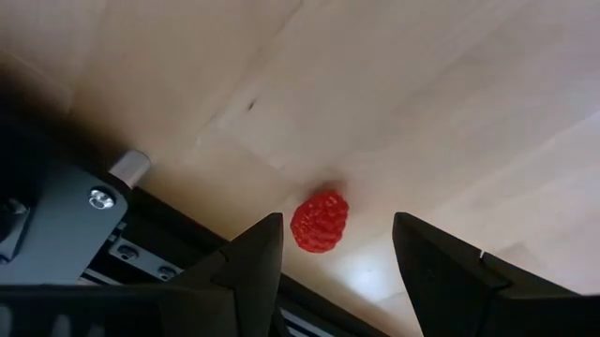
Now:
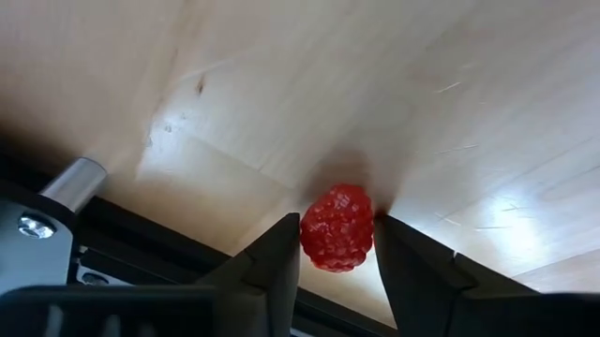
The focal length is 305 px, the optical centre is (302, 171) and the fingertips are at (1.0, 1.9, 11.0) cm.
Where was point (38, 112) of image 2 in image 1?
[112, 110]
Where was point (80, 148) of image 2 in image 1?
[134, 141]
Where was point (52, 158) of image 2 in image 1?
[107, 148]
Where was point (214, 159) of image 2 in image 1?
[245, 159]
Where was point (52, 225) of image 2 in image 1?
[115, 199]
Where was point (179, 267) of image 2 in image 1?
[194, 247]
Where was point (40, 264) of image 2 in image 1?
[88, 234]
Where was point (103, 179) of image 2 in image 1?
[148, 168]
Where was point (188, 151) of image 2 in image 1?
[227, 151]
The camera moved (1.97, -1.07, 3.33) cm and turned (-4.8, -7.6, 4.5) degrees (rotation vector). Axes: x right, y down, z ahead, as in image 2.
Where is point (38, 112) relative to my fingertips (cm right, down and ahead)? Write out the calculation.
Same point in image 1: (112, 110)
Lens distortion: small
With the camera's turn undone = (112, 110) rotated by (4.8, 7.6, -4.5) degrees = (157, 101)
Parallax in x = 157 - 38 = 119 px
Pixels from centre = 157 - 302 = -145 px
Depth = (focal length * move right - pixels from centre * move ahead) / parallax = (305 * 1.97 - (-145) * 3.33) / 119 = (600.85 - (-482.85)) / 119 = 1083.7 / 119 = 9.1 cm
Right of the camera = (x - centre x) * depth / focal length = (38 - 302) * 9.1 / 305 = -7.9 cm
Down from the camera = (y - centre y) * depth / focal length = (112 - 171) * 9.1 / 305 = -1.8 cm
From the fingertips = (right, down, depth) - fingertips = (-7.9, -1.8, 9.1) - (1.0, 1.9, 11.0) = (-8.9, -3.7, -1.9) cm
Would the fingertips close on that exact spot? no
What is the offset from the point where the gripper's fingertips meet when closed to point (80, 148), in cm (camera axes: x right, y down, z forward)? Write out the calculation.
Same point in image 1: (134, 141)
Lens distortion: small
With the camera's turn undone = (134, 141) rotated by (4.8, 7.6, -4.5) degrees = (179, 129)
Parallax in x = 179 - 80 = 99 px
Pixels from centre = 179 - 302 = -123 px
Depth = (focal length * move right - pixels from centre * move ahead) / parallax = (305 * 1.97 - (-123) * 3.33) / 99 = (600.85 - (-409.59)) / 99 = 1010.44 / 99 = 10.2 cm
Right of the camera ≈ -7.6 cm
Down from the camera ≈ -0.8 cm
From the fingertips = (right, down, depth) - fingertips = (-7.6, -0.8, 10.2) - (1.0, 1.9, 11.0) = (-8.6, -2.7, -0.8) cm
Would the fingertips close on that exact spot? no
